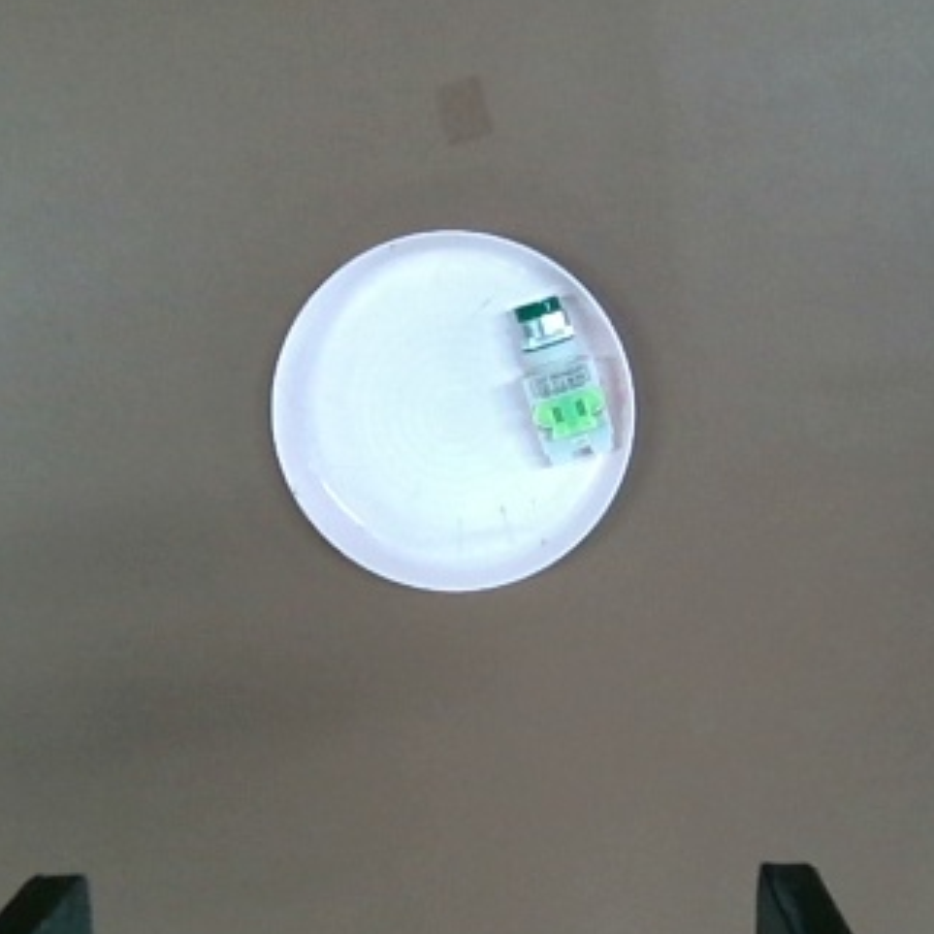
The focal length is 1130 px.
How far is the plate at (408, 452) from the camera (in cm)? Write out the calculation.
Physical span: about 18.4 cm
Edge pixels: (272, 410), (632, 410)
Apparent span = 632 - 272 = 360 px
Depth = focal length * physical span / apparent span = 1130 * 18.4 / 360 = 57.8 cm
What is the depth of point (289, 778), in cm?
62.3
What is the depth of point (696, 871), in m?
0.625
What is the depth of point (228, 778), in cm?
62.4
